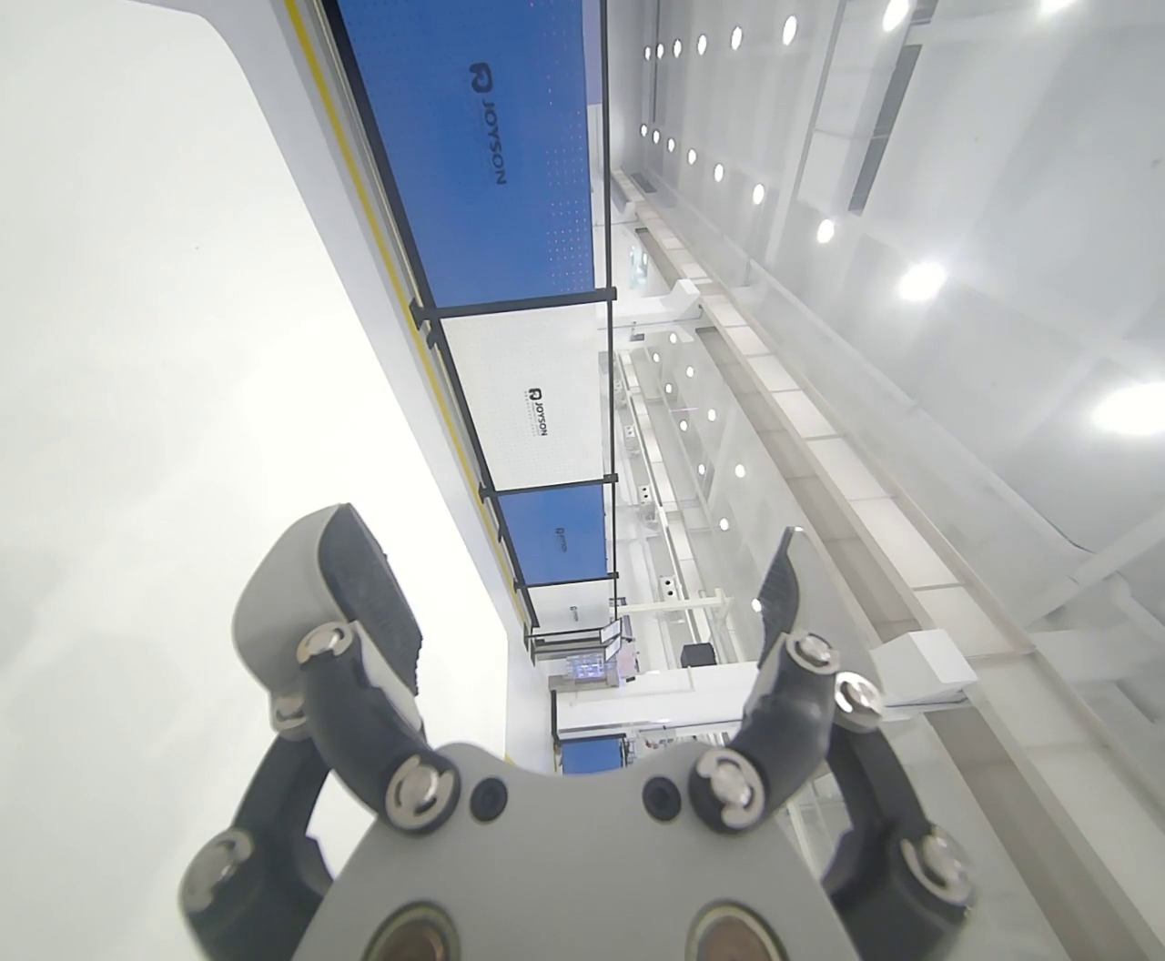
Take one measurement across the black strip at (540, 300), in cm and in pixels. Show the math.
Real span ≈ 81.0 cm
Edge pixels: (423, 315), (616, 292)
Span in the image = √((616 - 423)² + (315 - 292)²) = 194 px
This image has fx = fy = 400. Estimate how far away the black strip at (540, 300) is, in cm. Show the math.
Depth = focal length · real span / span in the image = 400 · 81.0 / 194 = 167.0 cm
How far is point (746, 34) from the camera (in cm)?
411.0
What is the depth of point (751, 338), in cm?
488.3
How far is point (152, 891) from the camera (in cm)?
16.8
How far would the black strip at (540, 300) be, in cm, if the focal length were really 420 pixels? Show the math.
Depth = focal length · real span / span in the image = 420 · 81.0 / 194 = 175.4 cm
